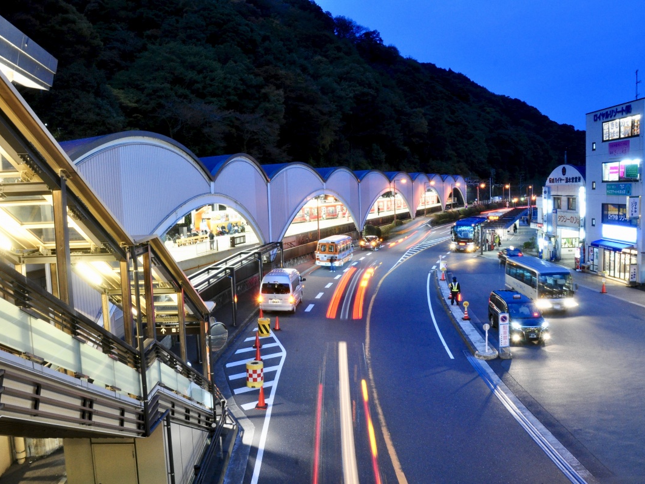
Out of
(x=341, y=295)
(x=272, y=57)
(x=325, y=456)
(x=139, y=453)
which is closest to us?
(x=139, y=453)

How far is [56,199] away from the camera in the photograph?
16.0ft

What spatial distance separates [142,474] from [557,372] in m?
12.3

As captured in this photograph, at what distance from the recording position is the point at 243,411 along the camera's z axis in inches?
504

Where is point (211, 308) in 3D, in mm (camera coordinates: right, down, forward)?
(-3152, 1893, 14437)

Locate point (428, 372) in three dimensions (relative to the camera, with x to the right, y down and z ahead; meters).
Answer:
(3.16, 3.92, 15.42)

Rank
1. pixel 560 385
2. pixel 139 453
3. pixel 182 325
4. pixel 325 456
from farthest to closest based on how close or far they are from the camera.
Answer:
pixel 560 385 → pixel 325 456 → pixel 182 325 → pixel 139 453

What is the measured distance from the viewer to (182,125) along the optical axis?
4500 centimetres

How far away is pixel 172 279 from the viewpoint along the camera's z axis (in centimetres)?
826

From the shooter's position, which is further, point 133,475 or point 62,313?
point 133,475

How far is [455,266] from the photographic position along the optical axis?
3825 centimetres

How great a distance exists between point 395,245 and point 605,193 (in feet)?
73.6

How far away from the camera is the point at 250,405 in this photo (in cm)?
1319

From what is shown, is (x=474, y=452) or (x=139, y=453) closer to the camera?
(x=139, y=453)

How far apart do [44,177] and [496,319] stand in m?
18.0

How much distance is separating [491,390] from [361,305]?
11.6 metres

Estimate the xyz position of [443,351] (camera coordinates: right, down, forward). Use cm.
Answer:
(411, 374, 1751)

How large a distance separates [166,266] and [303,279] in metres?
19.9

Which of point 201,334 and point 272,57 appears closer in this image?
point 201,334

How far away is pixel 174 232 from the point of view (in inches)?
1299

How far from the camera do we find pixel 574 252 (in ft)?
132

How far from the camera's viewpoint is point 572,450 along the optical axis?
1037 cm

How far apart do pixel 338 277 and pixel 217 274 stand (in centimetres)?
1505
